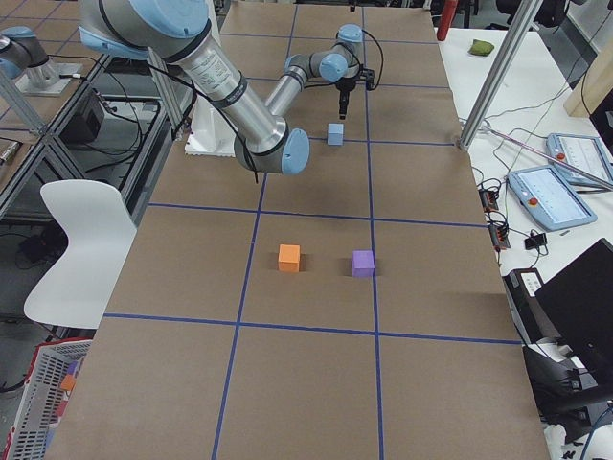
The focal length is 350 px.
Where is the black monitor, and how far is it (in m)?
(578, 301), 0.866 m
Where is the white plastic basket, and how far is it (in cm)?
(54, 367), 165.7 cm
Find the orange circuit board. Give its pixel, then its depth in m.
(499, 233), 1.277 m
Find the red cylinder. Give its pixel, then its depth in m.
(447, 14), 2.012 m
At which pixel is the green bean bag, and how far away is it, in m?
(482, 48), 2.015 m
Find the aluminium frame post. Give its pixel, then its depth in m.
(525, 14), 1.013 m
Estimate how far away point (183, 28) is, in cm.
57.9
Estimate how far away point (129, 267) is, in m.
1.118
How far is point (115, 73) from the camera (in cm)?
320.4
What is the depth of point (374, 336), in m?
0.999
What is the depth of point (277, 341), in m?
0.988
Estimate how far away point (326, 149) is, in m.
1.429
